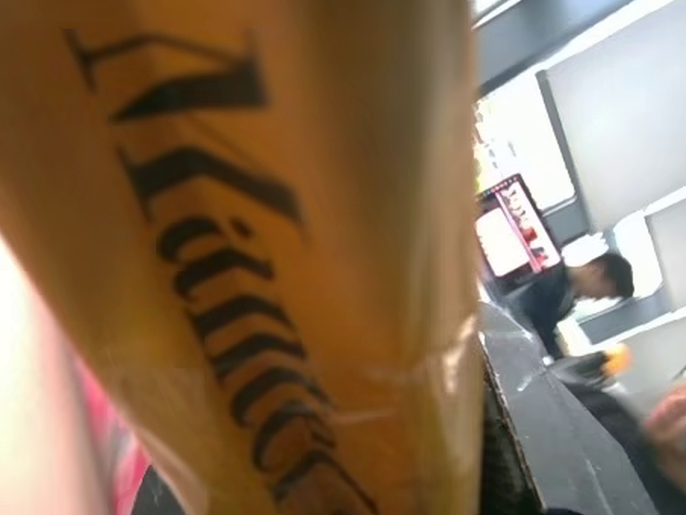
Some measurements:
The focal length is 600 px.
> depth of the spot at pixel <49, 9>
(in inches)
Approximately 1.4 in
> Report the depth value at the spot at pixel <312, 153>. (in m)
Approximately 0.041 m
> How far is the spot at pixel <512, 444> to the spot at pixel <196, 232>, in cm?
Approximately 3.9 cm
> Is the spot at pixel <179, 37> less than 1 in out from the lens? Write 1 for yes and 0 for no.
0
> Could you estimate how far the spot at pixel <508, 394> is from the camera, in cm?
Approximately 6.5 cm
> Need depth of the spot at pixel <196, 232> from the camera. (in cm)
Approximately 4.2 cm
